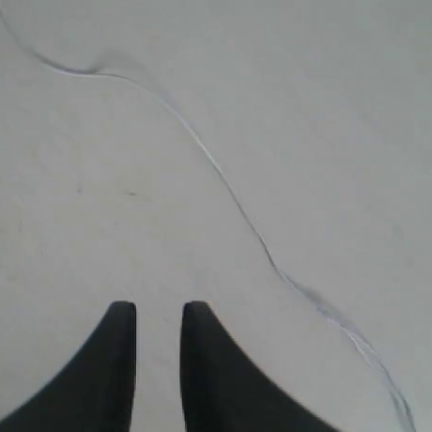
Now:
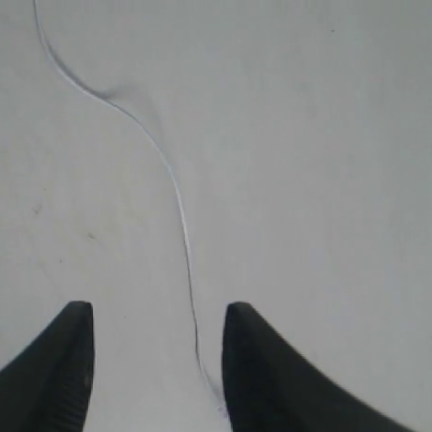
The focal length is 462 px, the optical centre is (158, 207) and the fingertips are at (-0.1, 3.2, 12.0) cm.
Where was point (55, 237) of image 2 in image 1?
[102, 205]
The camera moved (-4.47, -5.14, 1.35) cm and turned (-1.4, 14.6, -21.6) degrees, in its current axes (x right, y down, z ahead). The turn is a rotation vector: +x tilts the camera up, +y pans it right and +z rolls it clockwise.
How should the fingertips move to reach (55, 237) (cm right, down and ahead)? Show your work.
Match in image 1: (102, 205)
Lens distortion: small
Corrected for the turn = (102, 205) rotated by (1.4, -14.6, 21.6) degrees = (-14, 149)
Parallax in y = 149 - 237 = -88 px
Pixels from centre = 149 - 207 = -58 px
Depth = (focal length · move down - pixels from centre · move ahead) / parallax = (462 · (-5.14) - (-58) · 1.35) / (-88) = (-2374.68 - (-78.3)) / (-88) = -2296.38 / (-88) = 26.1 cm
Right of the camera = (x - centre x) · depth / focal length = (55 - 158) · 26.1 / 462 = -5.8 cm
Down from the camera = (y - centre y) · depth / focal length = (237 - 207) · 26.1 / 462 = 1.7 cm
Offset = (right, down, depth) - fingertips = (-5.8, 1.7, 26.1) - (-0.1, 3.2, 12.0) = (-5.7, -1.5, 14.1) cm
Would closing now pinch that exact spot? no
